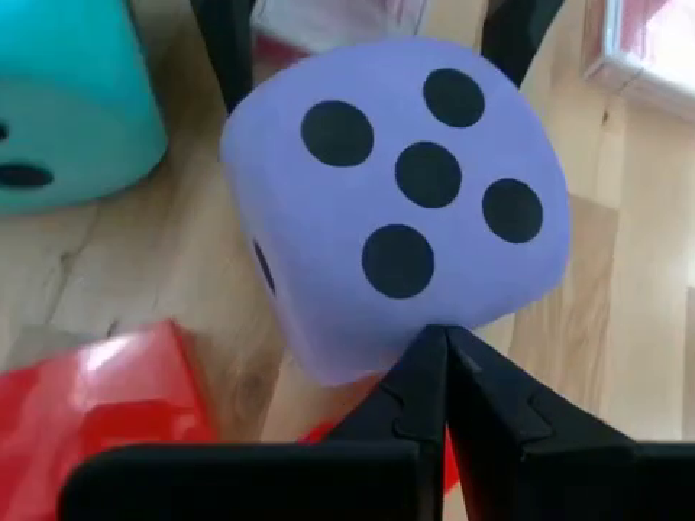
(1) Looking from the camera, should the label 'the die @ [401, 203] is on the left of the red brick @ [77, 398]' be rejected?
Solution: Yes.
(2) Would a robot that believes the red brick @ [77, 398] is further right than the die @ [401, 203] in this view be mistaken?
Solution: Yes.
